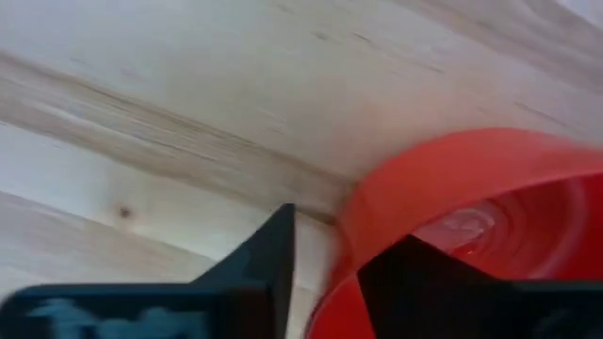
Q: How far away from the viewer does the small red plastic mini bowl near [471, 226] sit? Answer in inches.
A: ~4.5 in.
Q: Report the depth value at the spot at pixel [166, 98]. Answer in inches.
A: ~3.8 in.
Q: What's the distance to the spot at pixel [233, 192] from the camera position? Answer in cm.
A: ~11.3 cm.
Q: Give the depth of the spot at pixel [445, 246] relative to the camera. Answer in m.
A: ~0.117 m.
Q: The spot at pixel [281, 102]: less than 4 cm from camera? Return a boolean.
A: False
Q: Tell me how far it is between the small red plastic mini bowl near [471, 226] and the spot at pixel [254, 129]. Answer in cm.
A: ~8.7 cm.
